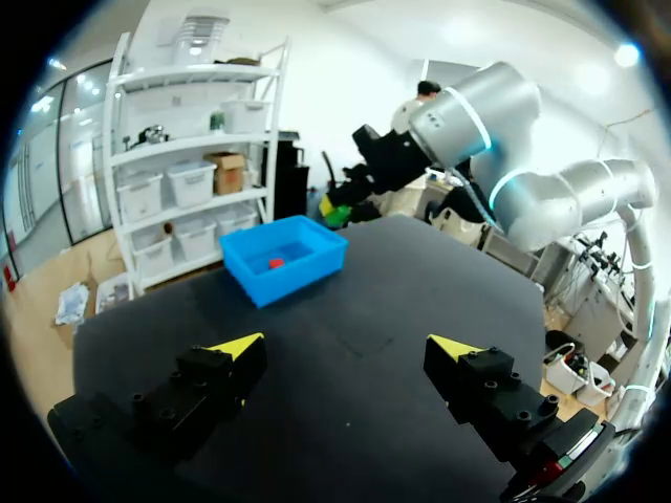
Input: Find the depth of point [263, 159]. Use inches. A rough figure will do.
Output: 67 inches.
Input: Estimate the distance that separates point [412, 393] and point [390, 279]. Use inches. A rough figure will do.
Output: About 11 inches, straight-line.
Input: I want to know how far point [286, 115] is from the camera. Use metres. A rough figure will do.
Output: Point [286, 115] sits about 1.74 metres away.
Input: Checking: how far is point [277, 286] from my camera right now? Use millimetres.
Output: It's 377 millimetres away.
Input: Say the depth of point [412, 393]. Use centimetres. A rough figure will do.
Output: It's about 27 centimetres away.
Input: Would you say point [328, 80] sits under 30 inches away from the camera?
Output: No
